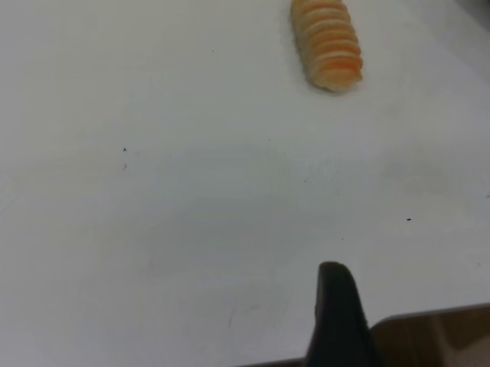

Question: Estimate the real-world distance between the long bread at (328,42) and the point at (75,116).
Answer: about 11.2 inches

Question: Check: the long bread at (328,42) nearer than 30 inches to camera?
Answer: yes

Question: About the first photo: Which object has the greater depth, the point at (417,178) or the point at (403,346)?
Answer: the point at (417,178)

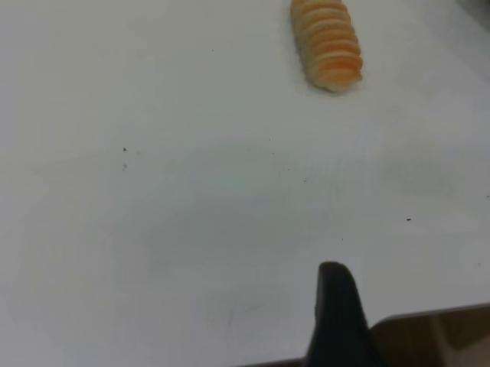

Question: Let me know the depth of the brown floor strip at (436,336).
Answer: about 16.2 inches

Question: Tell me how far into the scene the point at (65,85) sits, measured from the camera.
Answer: about 20.8 inches

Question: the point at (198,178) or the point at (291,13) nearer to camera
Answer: the point at (198,178)

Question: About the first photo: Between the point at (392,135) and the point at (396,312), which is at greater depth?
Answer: the point at (392,135)

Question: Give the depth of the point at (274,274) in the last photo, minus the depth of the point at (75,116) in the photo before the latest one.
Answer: -3.0 inches

